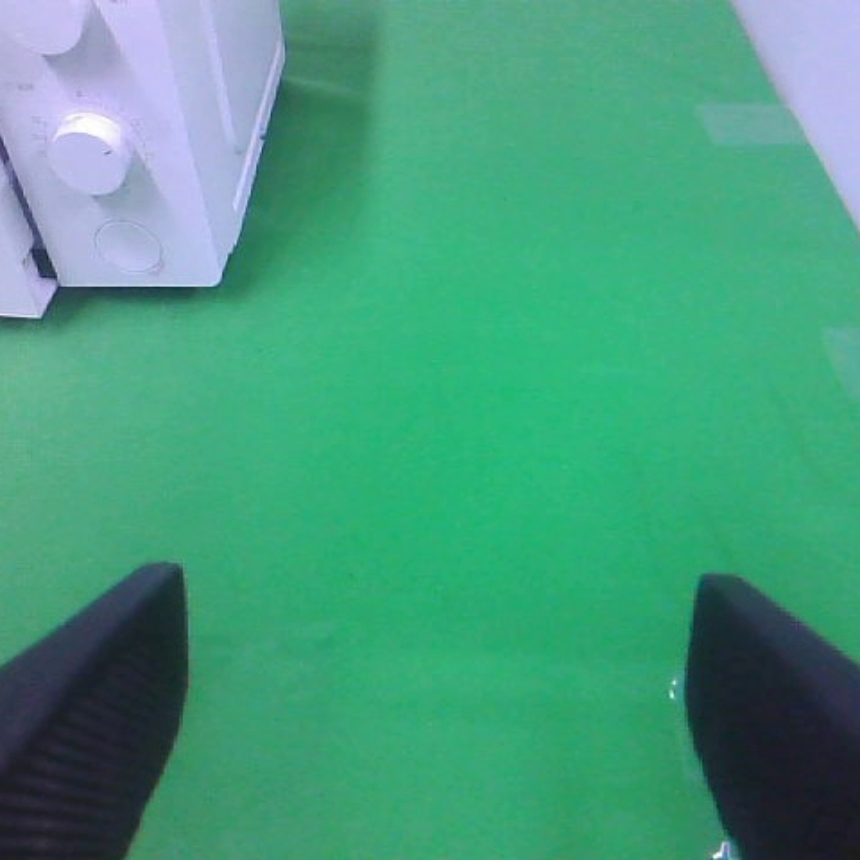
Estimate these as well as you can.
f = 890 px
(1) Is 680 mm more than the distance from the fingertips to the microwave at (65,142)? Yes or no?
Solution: Yes
